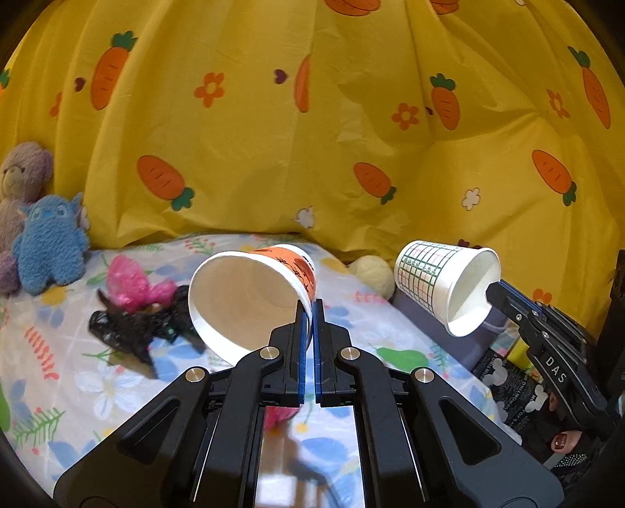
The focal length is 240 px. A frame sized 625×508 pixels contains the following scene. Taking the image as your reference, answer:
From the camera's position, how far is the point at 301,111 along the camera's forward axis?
40.6 centimetres

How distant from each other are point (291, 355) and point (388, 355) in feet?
0.945

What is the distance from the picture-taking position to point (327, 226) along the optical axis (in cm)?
61.9

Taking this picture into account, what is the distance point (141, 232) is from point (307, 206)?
0.382m

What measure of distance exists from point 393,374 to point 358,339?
11.21 inches

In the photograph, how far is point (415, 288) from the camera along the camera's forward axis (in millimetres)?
163

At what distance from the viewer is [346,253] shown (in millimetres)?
699

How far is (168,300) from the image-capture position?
0.283 metres

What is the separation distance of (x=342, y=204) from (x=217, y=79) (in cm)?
45.7

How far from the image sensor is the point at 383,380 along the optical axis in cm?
6.4

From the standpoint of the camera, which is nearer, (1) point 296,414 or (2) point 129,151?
(1) point 296,414

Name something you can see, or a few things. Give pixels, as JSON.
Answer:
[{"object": "bed sheet", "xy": [78, 371]}, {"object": "purple teddy bear", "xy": [19, 184]}]

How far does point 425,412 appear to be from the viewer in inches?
1.95

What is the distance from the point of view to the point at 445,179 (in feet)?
2.010

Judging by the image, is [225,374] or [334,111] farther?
[334,111]

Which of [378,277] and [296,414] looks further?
[378,277]

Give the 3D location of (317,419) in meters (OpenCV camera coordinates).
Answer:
(0.009, 0.182, 0.208)

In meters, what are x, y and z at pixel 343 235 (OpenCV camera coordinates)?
(0.096, -0.038, 0.676)
